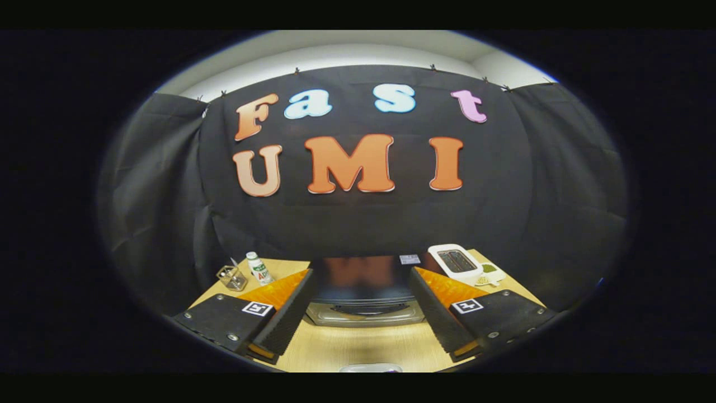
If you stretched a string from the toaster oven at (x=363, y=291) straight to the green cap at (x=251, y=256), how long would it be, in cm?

40.9 centimetres

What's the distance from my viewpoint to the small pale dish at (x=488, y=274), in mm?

577 millimetres

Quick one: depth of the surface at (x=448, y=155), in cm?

75.0 centimetres

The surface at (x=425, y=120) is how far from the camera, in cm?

70.6 centimetres

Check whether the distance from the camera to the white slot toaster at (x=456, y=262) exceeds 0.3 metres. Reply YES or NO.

YES

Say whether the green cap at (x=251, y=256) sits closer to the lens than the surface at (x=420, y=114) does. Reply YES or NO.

YES

